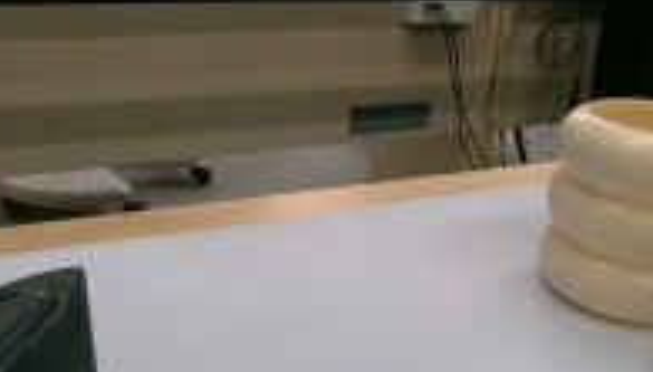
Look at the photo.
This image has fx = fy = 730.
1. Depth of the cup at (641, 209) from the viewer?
Approx. 344 millimeters.
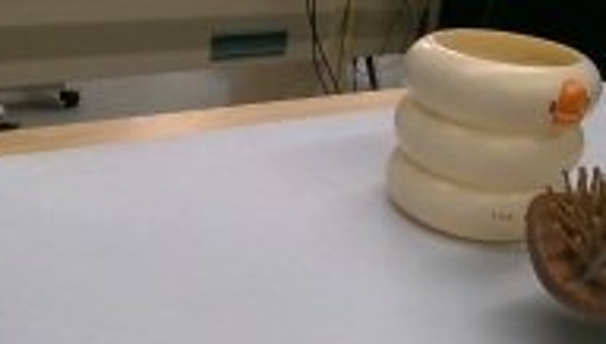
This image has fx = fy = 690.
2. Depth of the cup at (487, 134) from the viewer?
Approx. 364 millimeters.
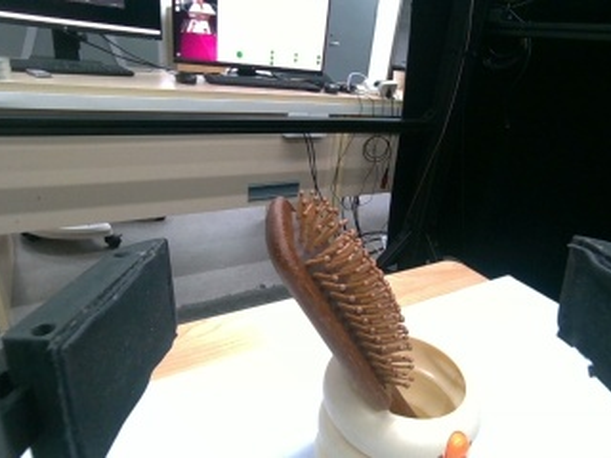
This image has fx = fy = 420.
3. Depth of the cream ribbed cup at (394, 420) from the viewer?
Approx. 231 millimeters.
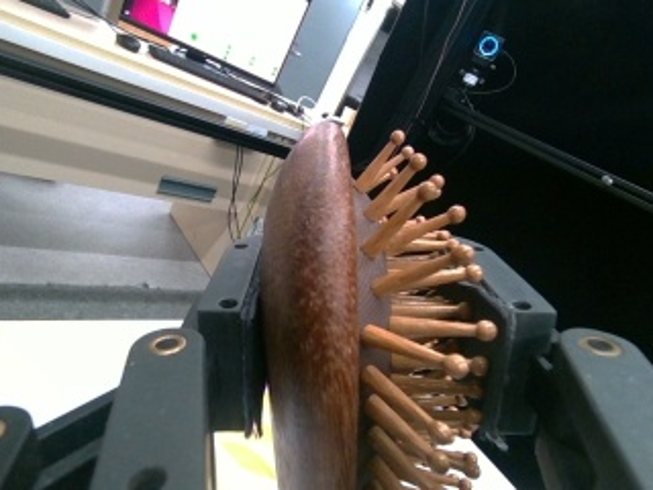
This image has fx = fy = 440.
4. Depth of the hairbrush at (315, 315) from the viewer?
Approx. 71 millimeters.
